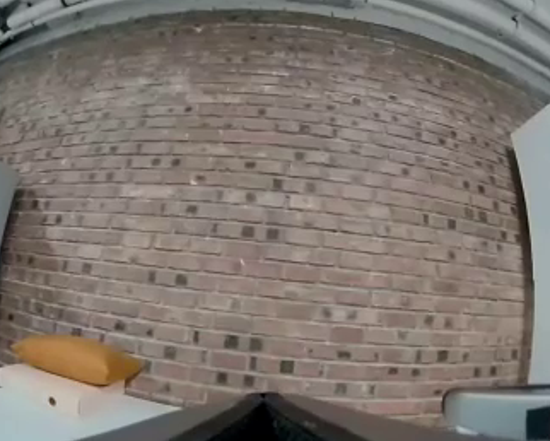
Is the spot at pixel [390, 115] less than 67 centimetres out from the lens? no
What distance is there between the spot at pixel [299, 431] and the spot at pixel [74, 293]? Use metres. about 0.984 metres
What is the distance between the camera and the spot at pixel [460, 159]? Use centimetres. about 96.7 centimetres
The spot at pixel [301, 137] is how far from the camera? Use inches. about 37.2 inches
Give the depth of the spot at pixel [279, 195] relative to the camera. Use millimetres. about 867 millimetres
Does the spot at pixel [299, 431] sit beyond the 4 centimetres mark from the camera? yes
